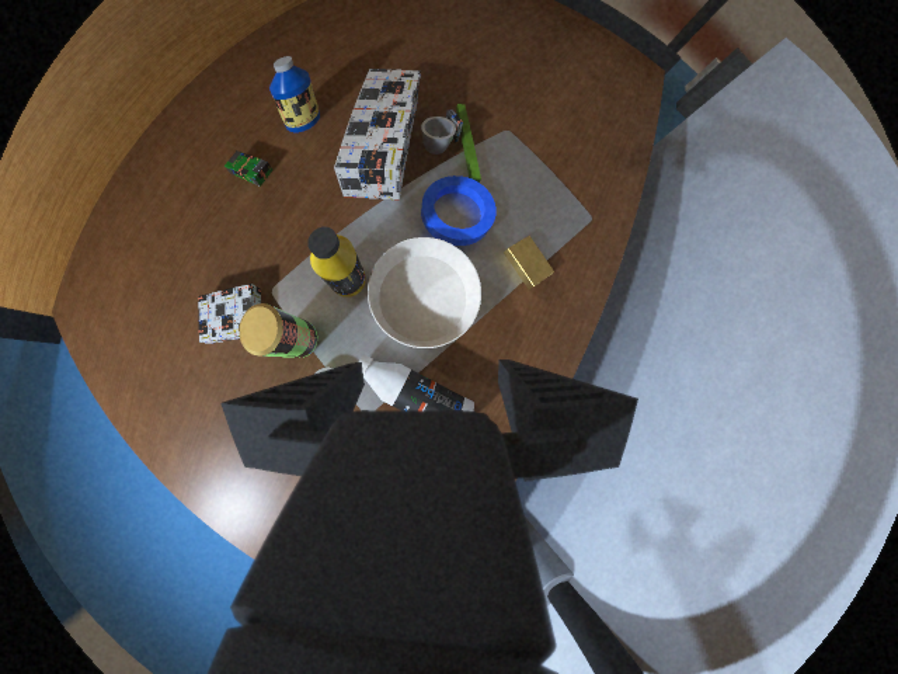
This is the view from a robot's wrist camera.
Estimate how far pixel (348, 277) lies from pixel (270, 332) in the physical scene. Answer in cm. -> 11.1
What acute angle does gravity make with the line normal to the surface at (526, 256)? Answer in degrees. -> 0
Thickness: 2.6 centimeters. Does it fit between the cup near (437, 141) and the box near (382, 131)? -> no
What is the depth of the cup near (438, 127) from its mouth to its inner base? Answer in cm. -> 4.1
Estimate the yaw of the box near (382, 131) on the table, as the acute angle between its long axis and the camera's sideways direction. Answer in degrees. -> 86
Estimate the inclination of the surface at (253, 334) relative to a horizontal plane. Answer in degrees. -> 0
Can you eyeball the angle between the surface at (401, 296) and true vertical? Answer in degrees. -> 90
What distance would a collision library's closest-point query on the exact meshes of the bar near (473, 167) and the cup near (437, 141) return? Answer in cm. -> 2.4
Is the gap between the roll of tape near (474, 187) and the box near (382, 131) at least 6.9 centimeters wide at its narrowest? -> no
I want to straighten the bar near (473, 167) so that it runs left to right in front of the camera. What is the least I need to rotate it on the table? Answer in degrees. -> 83
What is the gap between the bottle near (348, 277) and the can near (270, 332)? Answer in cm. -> 5.5
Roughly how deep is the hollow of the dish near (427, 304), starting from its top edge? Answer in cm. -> 4.2
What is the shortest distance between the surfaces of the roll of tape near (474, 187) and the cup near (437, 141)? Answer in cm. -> 6.1
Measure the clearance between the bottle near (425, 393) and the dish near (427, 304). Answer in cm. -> 2.5
